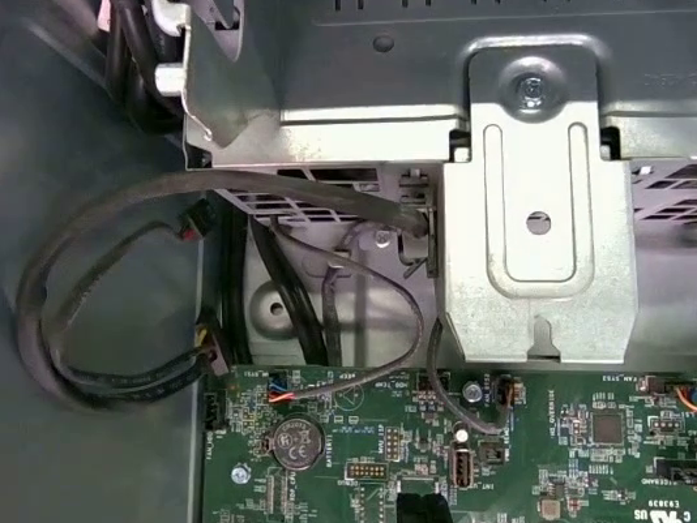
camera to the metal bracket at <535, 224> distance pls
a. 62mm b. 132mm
b
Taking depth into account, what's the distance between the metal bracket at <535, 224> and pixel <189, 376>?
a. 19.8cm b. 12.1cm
b
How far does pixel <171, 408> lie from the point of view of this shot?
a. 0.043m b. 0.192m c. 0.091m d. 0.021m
b
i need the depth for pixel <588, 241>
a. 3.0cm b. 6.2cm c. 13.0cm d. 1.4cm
c
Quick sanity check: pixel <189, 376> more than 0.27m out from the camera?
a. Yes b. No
b
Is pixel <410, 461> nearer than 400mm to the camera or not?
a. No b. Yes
b
